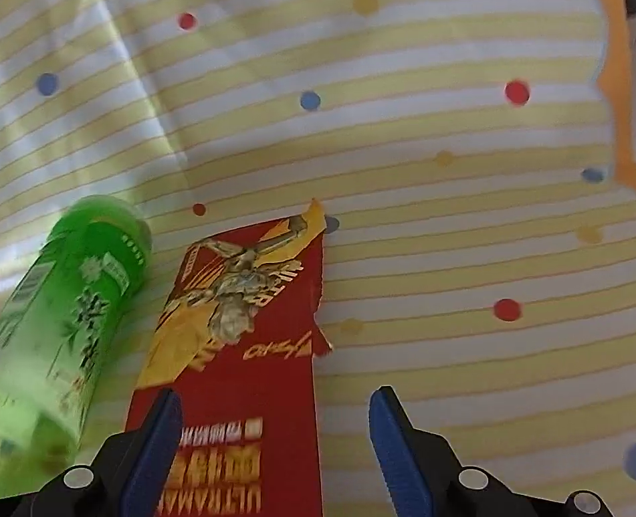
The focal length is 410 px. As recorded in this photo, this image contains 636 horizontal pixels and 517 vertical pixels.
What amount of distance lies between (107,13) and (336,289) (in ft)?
0.660

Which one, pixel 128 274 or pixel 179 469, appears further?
pixel 128 274

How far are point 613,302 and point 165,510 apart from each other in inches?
7.86

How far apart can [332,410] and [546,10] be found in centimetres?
24.1

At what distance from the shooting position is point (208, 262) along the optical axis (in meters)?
0.225

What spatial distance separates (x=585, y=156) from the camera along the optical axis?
0.216 meters

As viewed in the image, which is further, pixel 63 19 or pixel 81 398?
pixel 63 19

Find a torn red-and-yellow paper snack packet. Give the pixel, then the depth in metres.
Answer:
[249,415], 0.135 metres

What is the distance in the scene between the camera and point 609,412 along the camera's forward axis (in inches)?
4.65

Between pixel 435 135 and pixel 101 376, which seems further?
pixel 435 135

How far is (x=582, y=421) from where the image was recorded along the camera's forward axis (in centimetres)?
12.0

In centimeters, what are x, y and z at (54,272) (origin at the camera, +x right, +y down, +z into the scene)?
(-13.2, 0.5, 17.7)

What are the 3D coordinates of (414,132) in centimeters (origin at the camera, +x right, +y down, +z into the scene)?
(5.7, -7.4, 23.1)

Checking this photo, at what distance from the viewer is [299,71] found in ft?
0.712

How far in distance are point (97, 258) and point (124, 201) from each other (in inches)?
2.01

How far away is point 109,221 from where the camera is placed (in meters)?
0.214

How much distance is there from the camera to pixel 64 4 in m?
0.172

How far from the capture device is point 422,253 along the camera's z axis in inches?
8.01
